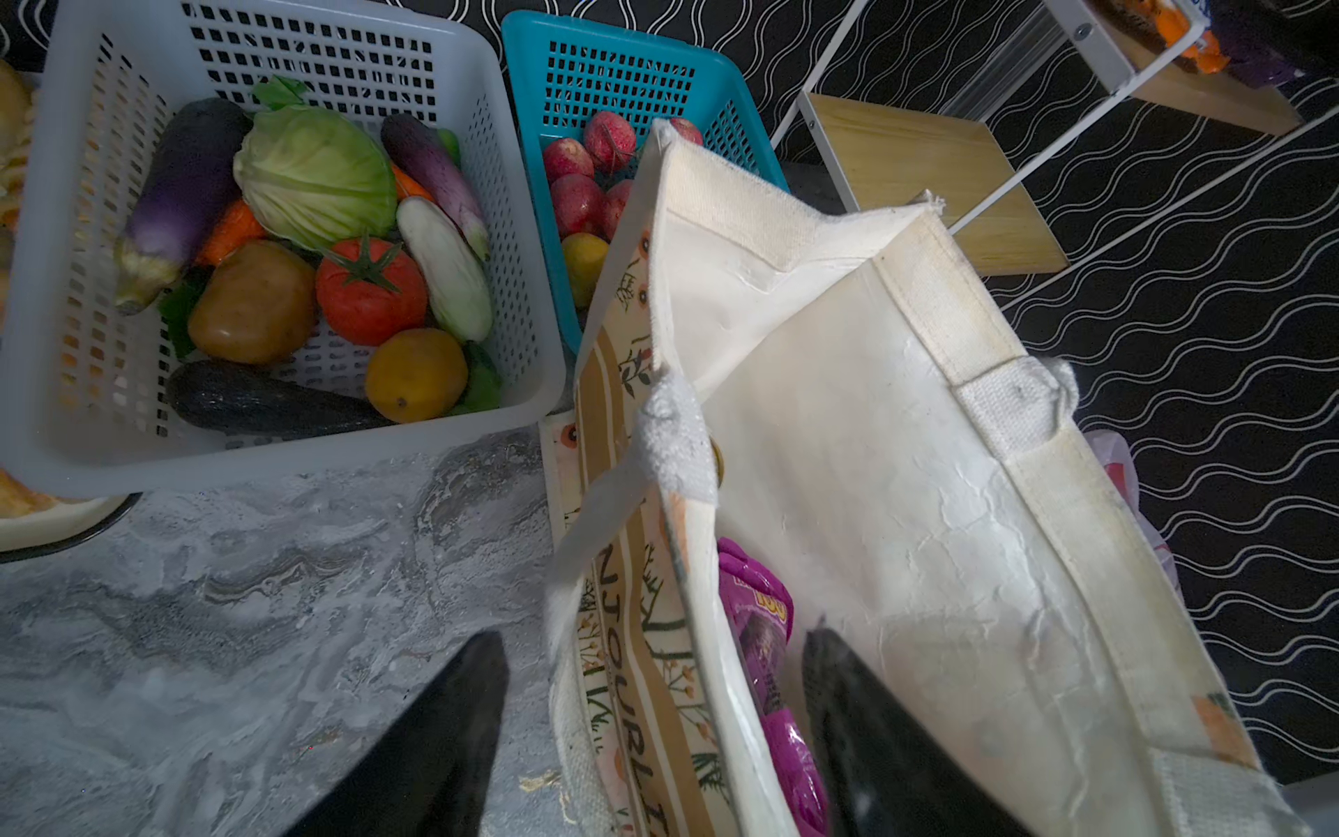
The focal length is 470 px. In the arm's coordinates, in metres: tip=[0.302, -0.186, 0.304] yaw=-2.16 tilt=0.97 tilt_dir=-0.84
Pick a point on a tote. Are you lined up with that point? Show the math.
Tote: at (869, 508)
Where the gripper would land if lowered straight down: (516, 649)
Error right in the picture ≈ 0.194 m
Error up in the picture ≈ 0.075 m
Picture right, in the arm's axes = (cos(yaw), sin(yaw)) = (cos(-2.16), sin(-2.16)) = (-0.556, -0.831)
Picture up, in the arm's axes = (-sin(yaw), cos(yaw)) = (0.831, -0.556)
Move = error right · picture right + error up · picture up = 0.194 · (-0.556, -0.831) + 0.075 · (0.831, -0.556) = (-0.046, -0.203) m
Goal = tip + move = (0.302, -0.186) + (-0.046, -0.203) = (0.256, -0.389) m
Length of the move = √((-0.046)² + (-0.203)²) = 0.208 m
Lined up (within 0.02 m)? 0.208 ≥ 0.02, so no
